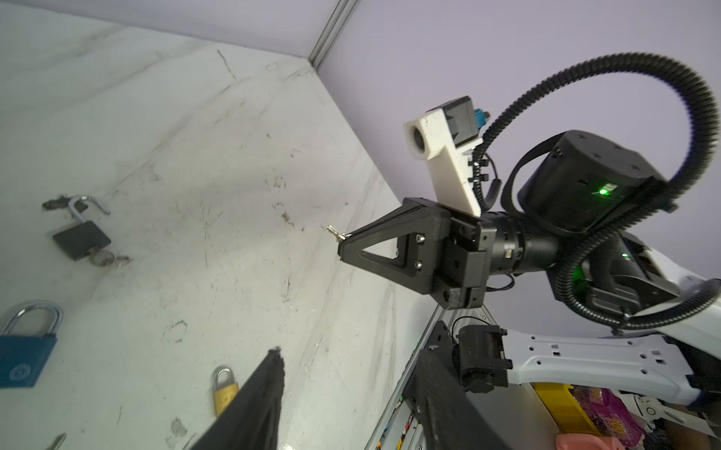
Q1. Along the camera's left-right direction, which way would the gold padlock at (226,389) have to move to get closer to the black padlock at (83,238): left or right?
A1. Left

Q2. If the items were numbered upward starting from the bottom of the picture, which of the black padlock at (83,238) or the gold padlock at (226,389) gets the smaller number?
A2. The gold padlock

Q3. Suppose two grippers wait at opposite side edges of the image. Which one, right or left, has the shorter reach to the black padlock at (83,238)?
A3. Left

